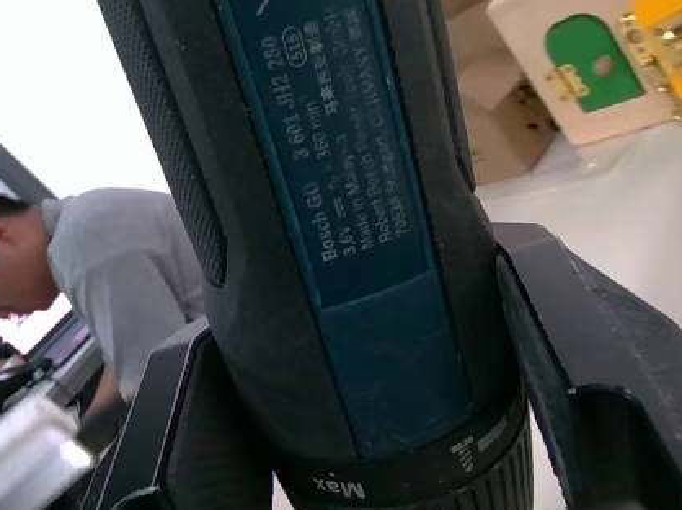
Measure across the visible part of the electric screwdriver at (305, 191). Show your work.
True span ~ 3.0 cm
Edge pixels: (184, 222), (467, 151)
Apparent span = sqrt((467 - 184)**2 + (222 - 151)**2) = 292 px
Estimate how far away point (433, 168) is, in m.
0.063
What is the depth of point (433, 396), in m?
0.070
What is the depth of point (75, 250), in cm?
95.8
